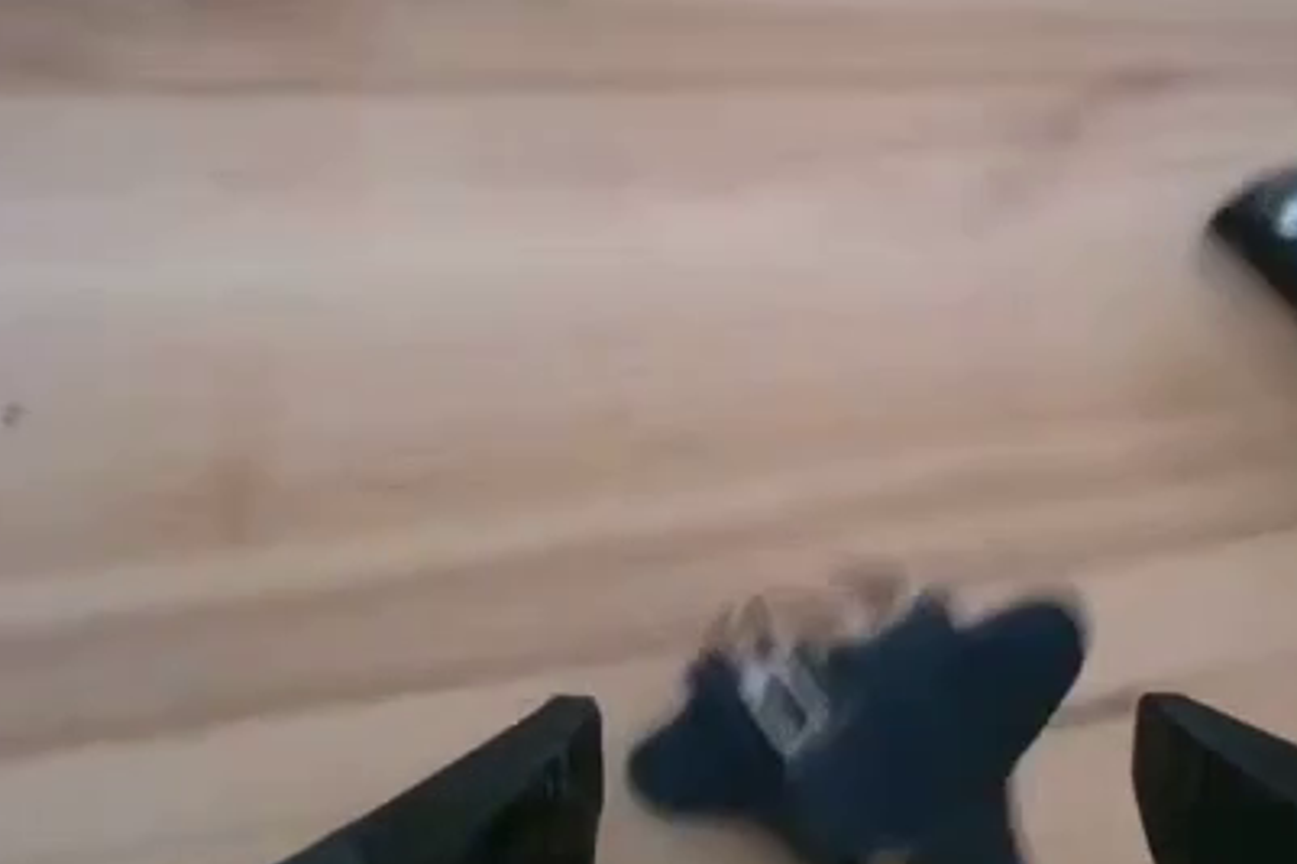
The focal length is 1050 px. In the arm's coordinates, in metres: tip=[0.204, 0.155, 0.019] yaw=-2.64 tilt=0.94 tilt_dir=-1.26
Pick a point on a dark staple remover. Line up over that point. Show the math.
Dark staple remover: pixel (871, 752)
Where the gripper would land: (881, 749)
Offset right in the picture ~ -0.003 m
Offset up in the picture ~ -0.004 m
Picture right, in the arm's axes = (cos(yaw), sin(yaw)) = (cos(-2.64), sin(-2.64)) = (-0.877, -0.481)
Picture up, in the arm's axes = (-sin(yaw), cos(yaw)) = (0.481, -0.877)
Move = offset right * picture right + offset up * picture up = -0.003 * (-0.877, -0.481) + (-0.004) * (0.481, -0.877) = (0.001, 0.005) m
Target = tip + move = (0.204, 0.155) + (0.001, 0.005) = (0.205, 0.160) m
Length of the move = sqrt(0.001**2 + 0.005**2) = 0.005 m
Lined up to begin with (within 0.02 m)? 0.005 < 0.02, so yes
